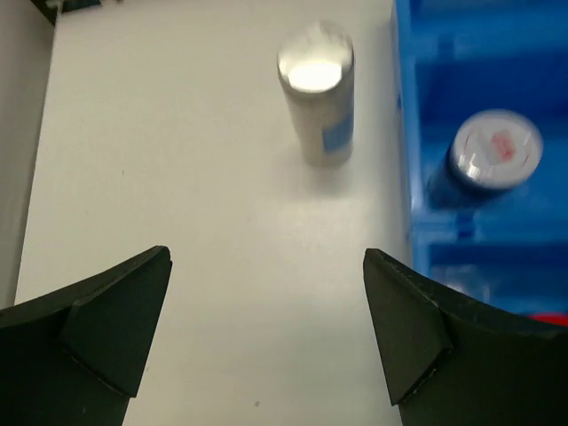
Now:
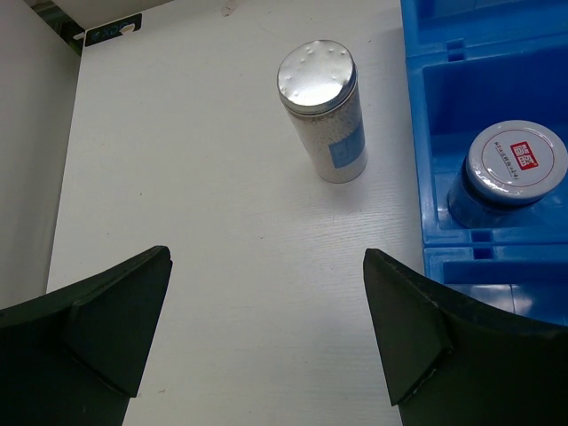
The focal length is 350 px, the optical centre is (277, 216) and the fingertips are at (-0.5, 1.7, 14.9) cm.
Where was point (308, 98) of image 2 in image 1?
[307, 83]
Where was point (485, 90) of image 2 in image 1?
[469, 84]
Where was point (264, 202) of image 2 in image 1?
[252, 185]
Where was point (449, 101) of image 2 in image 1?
[436, 92]
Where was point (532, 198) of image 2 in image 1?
[509, 185]
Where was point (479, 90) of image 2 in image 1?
[464, 83]
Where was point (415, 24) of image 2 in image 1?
[408, 17]
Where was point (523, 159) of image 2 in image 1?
[502, 148]
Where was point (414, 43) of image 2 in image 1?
[406, 36]
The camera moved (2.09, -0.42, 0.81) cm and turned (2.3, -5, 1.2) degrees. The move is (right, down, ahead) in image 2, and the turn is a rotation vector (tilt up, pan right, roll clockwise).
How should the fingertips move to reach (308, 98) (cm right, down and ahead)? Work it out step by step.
In image 1: (307, 83)
Lens distortion: small
Without the rotation = (307, 83) rotated by (-2.3, 5, -1.2) degrees = (335, 97)
Disparity in x = 335 − 308 = 27 px
Pixels from centre = 335 − 277 = 58 px
Depth = (focal length × move right − pixels from centre × move ahead) / disparity = (350 × 2.09 − 58 × 0.81) / 27 = (731.5 − 46.98) / 27 = 684.52 / 27 = 25.4 cm
Right of the camera = (x − centre x) × depth / focal length = (308 − 277) × 25.4 / 350 = 2.2 cm
Down from the camera = (y − centre y) × depth / focal length = (98 − 216) × 25.4 / 350 = -8.6 cm
Offset = (right, down, depth) − fingertips = (2.2, -8.6, 25.4) − (-0.5, 1.7, 14.9) = (2.7, -10.3, 10.5) cm
Would closing now pinch that exact spot? no
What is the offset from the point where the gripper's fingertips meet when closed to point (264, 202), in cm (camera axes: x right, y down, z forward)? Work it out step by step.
In image 1: (252, 185)
Lens distortion: small
Without the rotation = (252, 185) rotated by (-2.3, 5, -1.2) degrees = (282, 199)
Disparity in x = 282 − 264 = 18 px
Pixels from centre = 282 − 277 = 5 px
Depth = (focal length × move right − pixels from centre × move ahead) / disparity = (350 × 2.09 − 5 × 0.81) / 18 = (731.5 − 4.05) / 18 = 727.45 / 18 = 40.4 cm
Right of the camera = (x − centre x) × depth / focal length = (264 − 277) × 40.4 / 350 = -1.5 cm
Down from the camera = (y − centre y) × depth / focal length = (202 − 216) × 40.4 / 350 = -1.6 cm
Offset = (right, down, depth) − fingertips = (-1.5, -1.6, 40.4) − (-0.5, 1.7, 14.9) = (-1.0, -3.3, 25.5) cm
Would closing now pinch that exact spot? no
